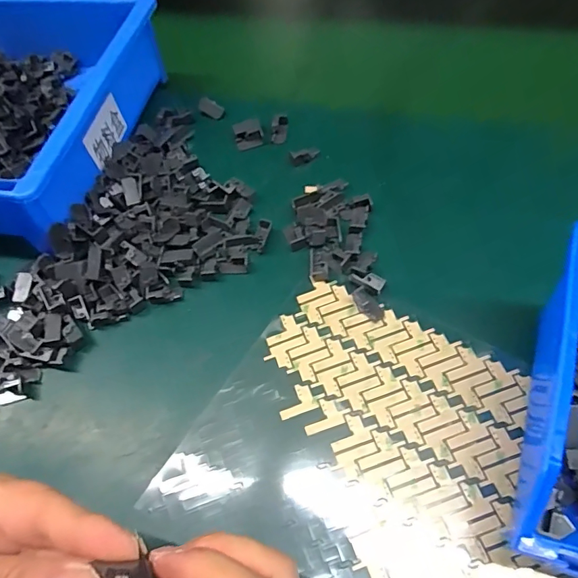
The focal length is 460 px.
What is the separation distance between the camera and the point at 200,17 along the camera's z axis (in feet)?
1.70

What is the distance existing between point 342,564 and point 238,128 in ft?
1.02

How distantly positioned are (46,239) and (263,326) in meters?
0.16

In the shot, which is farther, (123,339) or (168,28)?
(168,28)

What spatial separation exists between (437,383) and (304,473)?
0.292 feet

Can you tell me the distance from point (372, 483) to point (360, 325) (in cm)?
9.2

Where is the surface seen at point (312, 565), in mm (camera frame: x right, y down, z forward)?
(11, 136, 213)

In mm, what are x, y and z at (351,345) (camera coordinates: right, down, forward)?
(38, 35, 274)

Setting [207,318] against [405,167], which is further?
[405,167]

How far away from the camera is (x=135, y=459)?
0.25 metres

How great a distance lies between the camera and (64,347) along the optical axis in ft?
0.95

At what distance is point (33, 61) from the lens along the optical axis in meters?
0.42

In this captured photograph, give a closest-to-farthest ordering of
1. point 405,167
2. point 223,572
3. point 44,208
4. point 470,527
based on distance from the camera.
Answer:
point 223,572, point 470,527, point 44,208, point 405,167

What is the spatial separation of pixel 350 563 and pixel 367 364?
105 mm

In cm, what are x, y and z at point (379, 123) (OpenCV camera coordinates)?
(6.9, -12.3, 36.5)

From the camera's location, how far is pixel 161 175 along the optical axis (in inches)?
14.08

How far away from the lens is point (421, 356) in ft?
0.86

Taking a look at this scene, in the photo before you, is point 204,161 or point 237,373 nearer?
point 237,373

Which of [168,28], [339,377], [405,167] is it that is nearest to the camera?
[339,377]

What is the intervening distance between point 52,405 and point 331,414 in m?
0.17

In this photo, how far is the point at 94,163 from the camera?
345mm

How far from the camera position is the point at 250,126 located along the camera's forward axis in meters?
0.37

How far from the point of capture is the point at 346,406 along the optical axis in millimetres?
254
